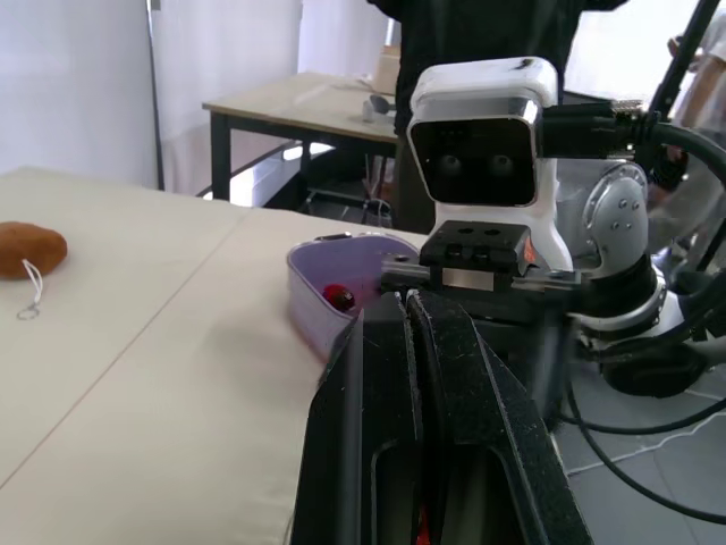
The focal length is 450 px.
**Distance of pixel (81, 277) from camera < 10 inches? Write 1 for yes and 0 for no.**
0

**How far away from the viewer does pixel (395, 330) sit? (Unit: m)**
0.073 metres

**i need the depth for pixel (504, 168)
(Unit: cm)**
15.1 centimetres

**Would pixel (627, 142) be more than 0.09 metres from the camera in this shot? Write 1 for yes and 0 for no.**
1

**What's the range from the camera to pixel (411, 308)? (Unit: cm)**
8.5 centimetres

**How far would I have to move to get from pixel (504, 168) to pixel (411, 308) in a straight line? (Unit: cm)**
8.8 centimetres

